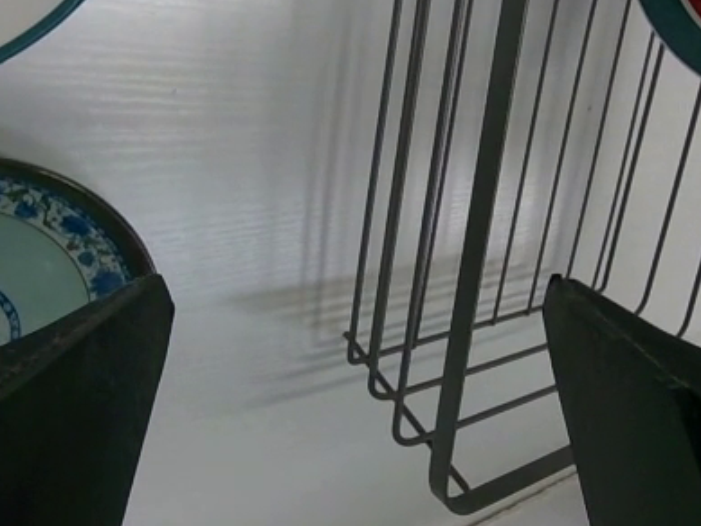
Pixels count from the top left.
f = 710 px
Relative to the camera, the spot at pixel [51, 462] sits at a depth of 10.2 centimetres.
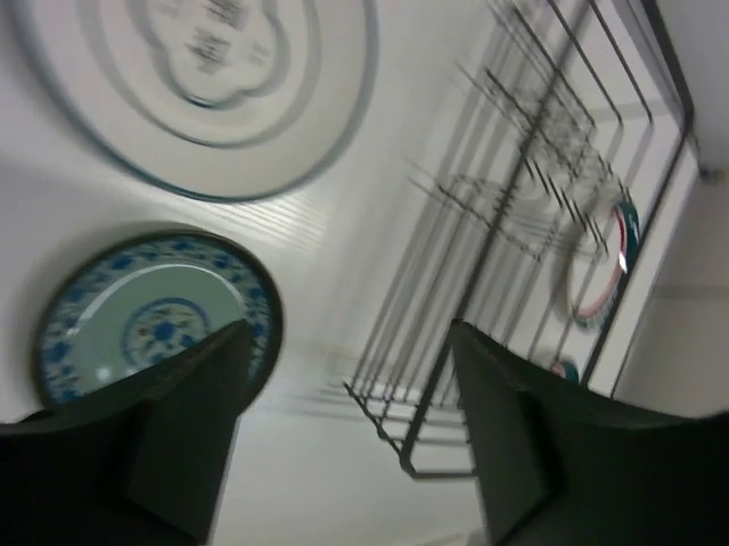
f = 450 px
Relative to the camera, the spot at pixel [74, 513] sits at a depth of 6.4 centimetres.
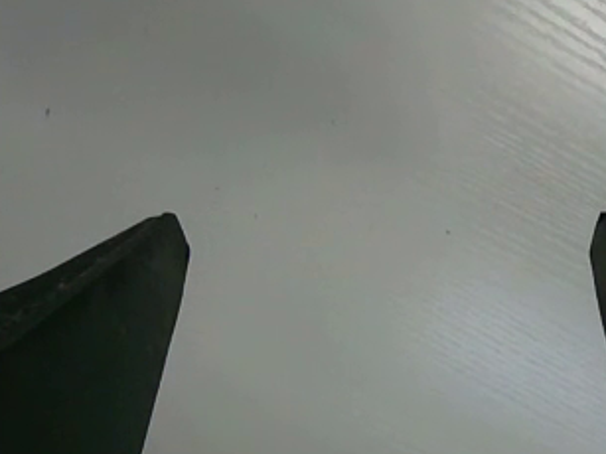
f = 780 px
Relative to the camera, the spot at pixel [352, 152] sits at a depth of 30.8 centimetres.
